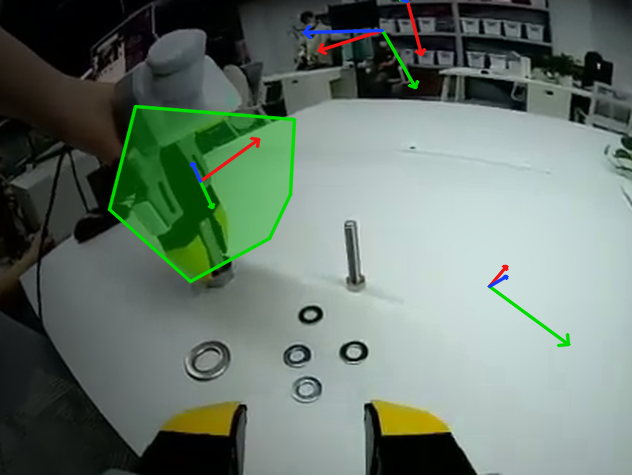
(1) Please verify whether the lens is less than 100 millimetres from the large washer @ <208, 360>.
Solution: no
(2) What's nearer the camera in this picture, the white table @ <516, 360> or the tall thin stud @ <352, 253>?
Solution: the white table
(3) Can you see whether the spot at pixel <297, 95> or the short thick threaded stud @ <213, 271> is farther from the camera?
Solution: the spot at pixel <297, 95>
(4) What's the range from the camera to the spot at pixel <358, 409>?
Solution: approx. 175 millimetres
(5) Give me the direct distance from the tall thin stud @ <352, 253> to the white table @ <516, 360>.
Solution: approx. 151 millimetres
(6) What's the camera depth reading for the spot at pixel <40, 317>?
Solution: approx. 287 millimetres
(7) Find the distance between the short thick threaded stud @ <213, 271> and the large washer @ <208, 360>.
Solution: approx. 92 millimetres
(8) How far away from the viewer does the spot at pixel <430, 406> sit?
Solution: approx. 168 millimetres
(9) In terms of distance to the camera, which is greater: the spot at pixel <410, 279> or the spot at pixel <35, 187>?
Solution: the spot at pixel <35, 187>
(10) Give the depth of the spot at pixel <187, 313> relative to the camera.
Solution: approx. 270 millimetres
